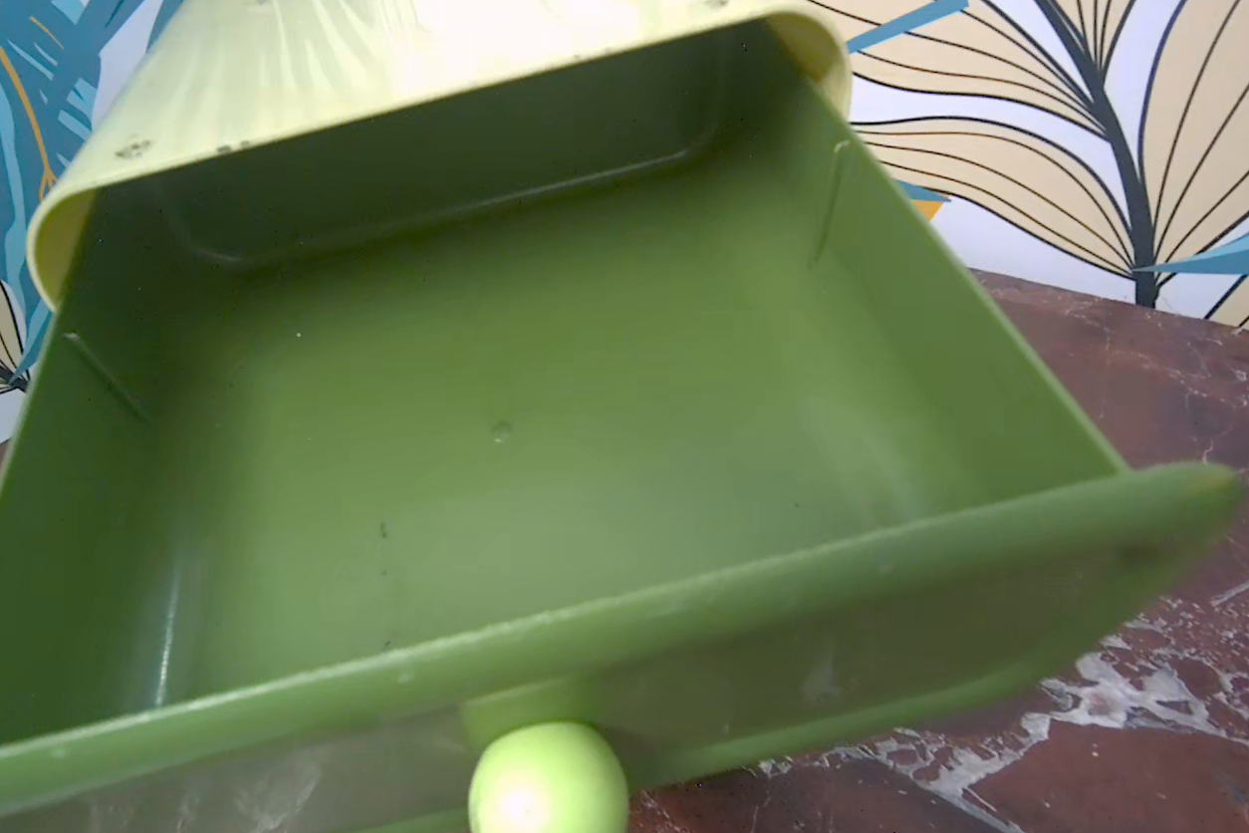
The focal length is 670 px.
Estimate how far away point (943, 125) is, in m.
0.439
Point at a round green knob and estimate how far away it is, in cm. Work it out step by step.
Pixel: (550, 780)
Edges: (469, 811), (627, 811)
Apparent size = 627 − 469 = 158 px
Real size ≈ 2.1 cm
Depth = focal length × real size ÷ apparent size = 670 × 2.1 ÷ 158 = 8.9 cm
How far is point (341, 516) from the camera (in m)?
0.172
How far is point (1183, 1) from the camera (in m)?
0.340
